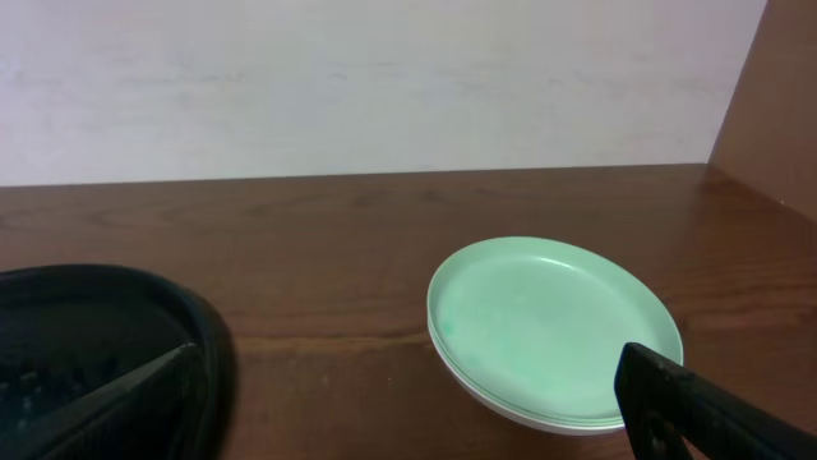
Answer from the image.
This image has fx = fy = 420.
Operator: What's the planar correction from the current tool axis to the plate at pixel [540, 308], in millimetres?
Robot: 113 mm right / 135 mm down
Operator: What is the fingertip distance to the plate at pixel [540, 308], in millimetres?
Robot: roughly 281 mm
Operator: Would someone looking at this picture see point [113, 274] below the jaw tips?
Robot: no
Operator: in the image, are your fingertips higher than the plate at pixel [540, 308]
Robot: no
